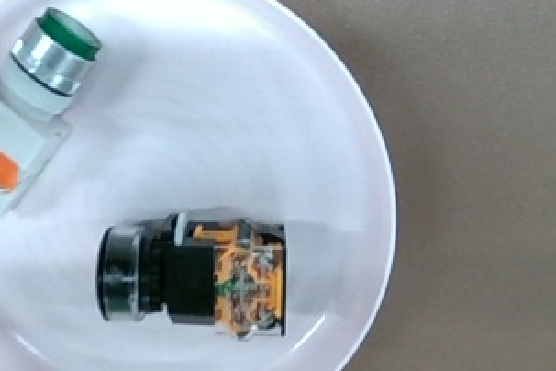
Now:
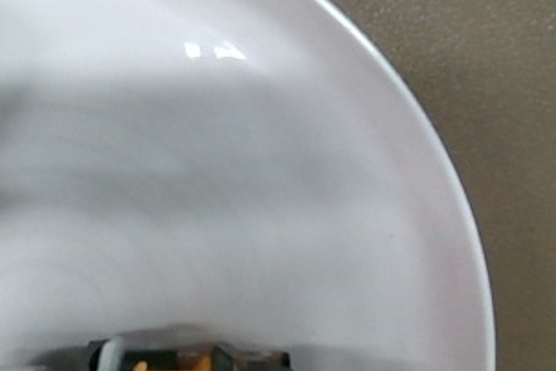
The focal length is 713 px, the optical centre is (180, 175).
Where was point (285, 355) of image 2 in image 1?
[281, 225]
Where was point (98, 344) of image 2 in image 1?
[175, 214]
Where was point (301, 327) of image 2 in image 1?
[291, 209]
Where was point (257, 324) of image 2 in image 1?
[266, 207]
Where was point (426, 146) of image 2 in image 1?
[362, 106]
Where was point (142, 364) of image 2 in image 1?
[199, 226]
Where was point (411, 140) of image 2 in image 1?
[355, 103]
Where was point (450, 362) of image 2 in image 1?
[373, 229]
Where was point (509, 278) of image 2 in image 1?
[414, 184]
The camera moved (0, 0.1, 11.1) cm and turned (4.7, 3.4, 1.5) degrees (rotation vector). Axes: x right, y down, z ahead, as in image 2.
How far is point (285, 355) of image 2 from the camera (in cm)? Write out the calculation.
In image 1: (281, 225)
Lens distortion: small
With the camera's turn undone = (281, 225) rotated by (-4.7, -3.4, -1.5) degrees = (241, 282)
Parallax in y = 282 - 355 = -73 px
Pixels from centre = 282 - 175 = 107 px
Depth = (focal length * move down - pixels from centre * move ahead) / parallax = (713 * 0.1 - 107 * 11.1) / (-73) = (71.3 - 1187.7) / (-73) = -1116.4 / (-73) = 15.3 cm
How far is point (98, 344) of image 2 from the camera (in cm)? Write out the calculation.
In image 1: (175, 214)
Lens distortion: small
With the camera's turn undone = (175, 214) rotated by (-4.7, -3.4, -1.5) degrees = (134, 274)
Parallax in y = 274 - 344 = -70 px
Pixels from centre = 274 - 175 = 99 px
Depth = (focal length * move down - pixels from centre * move ahead) / parallax = (713 * 0.1 - 99 * 11.1) / (-70) = (71.3 - 1098.9) / (-70) = -1027.6 / (-70) = 14.7 cm
